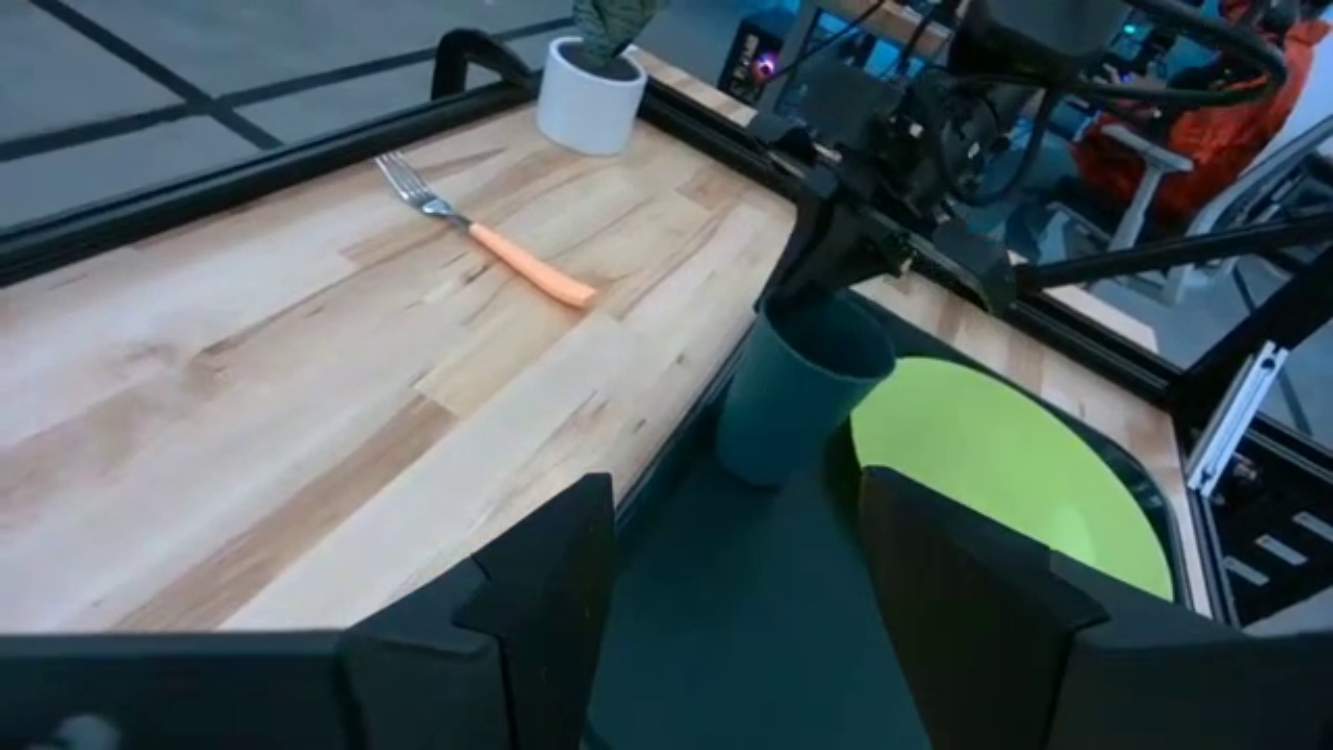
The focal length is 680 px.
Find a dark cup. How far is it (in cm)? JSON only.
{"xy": [825, 373], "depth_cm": 34.4}
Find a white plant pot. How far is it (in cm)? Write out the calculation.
Position in the image: (586, 103)
Endpoints: (542, 84), (636, 112)
Apparent span = sqrt((636 - 542)^2 + (112 - 84)^2) = 98 px
Actual span: about 9.2 cm
Depth = focal length * actual span / apparent span = 680 * 9.2 / 98 = 63.8 cm
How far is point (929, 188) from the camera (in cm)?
34.5
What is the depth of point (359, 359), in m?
0.401
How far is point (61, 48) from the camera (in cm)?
190.4
